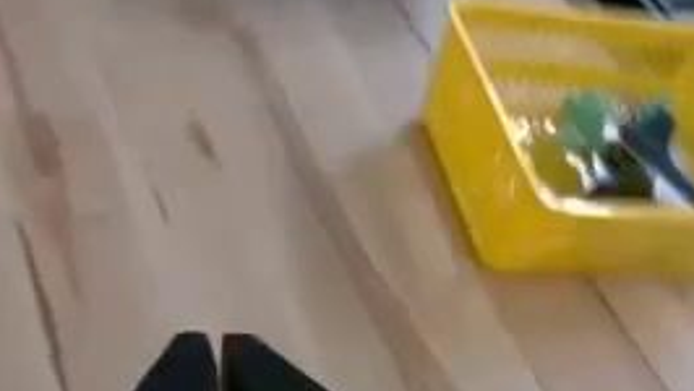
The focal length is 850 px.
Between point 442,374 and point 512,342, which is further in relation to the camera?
point 512,342

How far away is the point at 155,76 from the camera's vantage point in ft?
1.18

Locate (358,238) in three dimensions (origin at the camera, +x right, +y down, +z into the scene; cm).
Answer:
(0.3, 1.7, 34.9)

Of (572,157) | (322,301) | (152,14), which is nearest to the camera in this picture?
(322,301)

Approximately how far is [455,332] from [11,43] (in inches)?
8.42

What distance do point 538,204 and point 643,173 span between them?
0.08 m

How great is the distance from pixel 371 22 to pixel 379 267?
0.15m

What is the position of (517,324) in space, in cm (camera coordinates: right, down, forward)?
(6.4, 5.1, 35.3)

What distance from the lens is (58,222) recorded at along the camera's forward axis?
0.29 m

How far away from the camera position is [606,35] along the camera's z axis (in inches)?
16.46

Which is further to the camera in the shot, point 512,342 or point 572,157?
point 572,157

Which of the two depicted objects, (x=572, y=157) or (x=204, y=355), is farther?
(x=572, y=157)

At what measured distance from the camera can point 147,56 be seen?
1.203ft

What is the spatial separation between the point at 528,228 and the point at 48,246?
177 millimetres

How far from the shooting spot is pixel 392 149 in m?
0.39

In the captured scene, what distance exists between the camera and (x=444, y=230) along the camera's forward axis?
37.0 centimetres

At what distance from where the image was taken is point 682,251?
381mm

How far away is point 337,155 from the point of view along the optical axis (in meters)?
0.37

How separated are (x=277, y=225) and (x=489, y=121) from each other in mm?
89

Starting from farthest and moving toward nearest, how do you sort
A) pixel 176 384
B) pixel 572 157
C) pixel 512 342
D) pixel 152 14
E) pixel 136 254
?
pixel 572 157, pixel 152 14, pixel 512 342, pixel 136 254, pixel 176 384

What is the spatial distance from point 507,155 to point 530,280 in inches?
2.50

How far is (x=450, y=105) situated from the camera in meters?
0.38

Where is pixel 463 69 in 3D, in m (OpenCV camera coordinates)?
(0.044, -0.051, 0.363)
